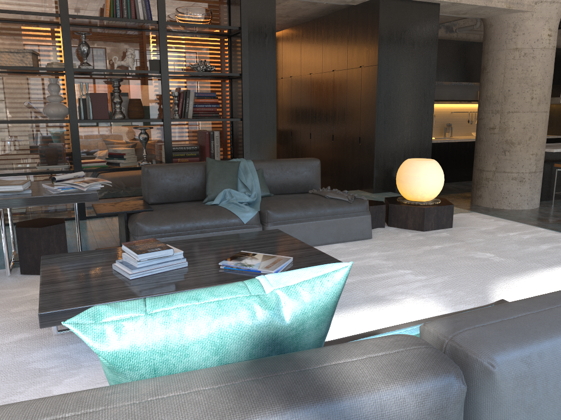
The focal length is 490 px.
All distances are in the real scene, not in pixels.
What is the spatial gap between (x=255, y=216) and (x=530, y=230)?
2.70 meters

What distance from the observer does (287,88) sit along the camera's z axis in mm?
8852

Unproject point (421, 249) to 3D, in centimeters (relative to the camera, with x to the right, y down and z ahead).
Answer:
(116, 32, 400)

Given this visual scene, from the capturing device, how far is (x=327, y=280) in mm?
954

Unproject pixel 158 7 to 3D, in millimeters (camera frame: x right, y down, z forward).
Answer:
(-1274, -2121, 5077)

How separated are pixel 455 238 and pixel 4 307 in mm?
3524

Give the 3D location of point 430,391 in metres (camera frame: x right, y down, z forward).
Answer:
(0.26, 0.31, 0.83)

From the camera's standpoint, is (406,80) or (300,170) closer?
(300,170)

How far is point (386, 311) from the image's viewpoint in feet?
9.11

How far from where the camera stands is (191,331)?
2.89 ft

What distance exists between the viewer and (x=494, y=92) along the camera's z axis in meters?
7.74

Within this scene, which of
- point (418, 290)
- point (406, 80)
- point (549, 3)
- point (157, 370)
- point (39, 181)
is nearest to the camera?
point (157, 370)

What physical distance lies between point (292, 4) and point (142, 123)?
10.3 feet

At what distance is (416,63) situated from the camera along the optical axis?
6.65 m

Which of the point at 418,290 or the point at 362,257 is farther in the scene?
the point at 362,257

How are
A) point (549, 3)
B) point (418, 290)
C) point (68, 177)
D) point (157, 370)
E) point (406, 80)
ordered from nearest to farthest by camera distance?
point (157, 370) < point (418, 290) < point (68, 177) < point (406, 80) < point (549, 3)

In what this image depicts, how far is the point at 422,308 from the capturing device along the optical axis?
2.81m

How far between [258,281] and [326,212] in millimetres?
3132

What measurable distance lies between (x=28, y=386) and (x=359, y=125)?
5684 millimetres

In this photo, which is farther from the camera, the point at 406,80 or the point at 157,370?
the point at 406,80

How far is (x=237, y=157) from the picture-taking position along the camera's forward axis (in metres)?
6.21

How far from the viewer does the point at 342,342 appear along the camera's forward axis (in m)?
1.62

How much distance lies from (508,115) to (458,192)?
2187 millimetres
